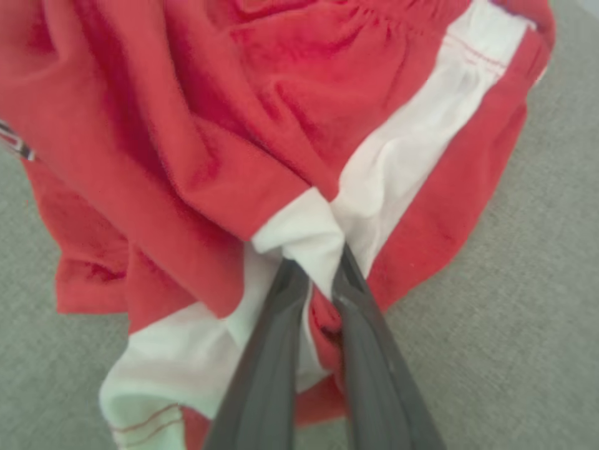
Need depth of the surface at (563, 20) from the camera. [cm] 14.2
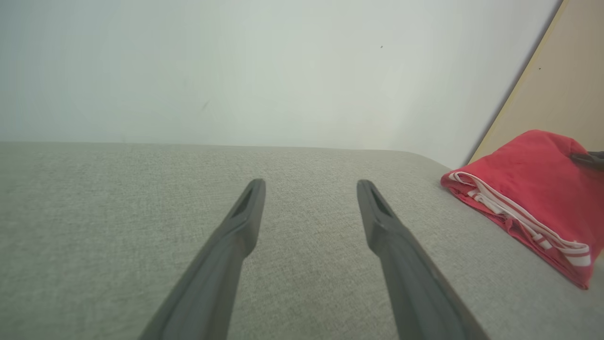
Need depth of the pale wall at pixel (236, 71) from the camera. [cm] 41.1
